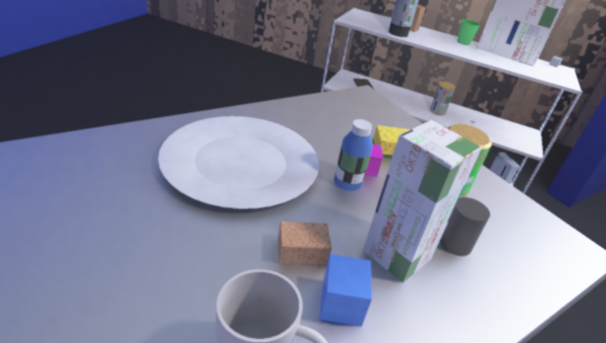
- Find the distance between pixel (373,206) and the camera. A rough figure will do. Say it as you would aloud.
- Six hundred seventy-seven millimetres
- Depth to the box near (418,197), please. A rough figure will do. Say it as you would aloud.
- Four hundred ninety-one millimetres
- Can you tell me whether the bottle near (354,156) or the mug near (261,317) is closer to the camera?
- The mug
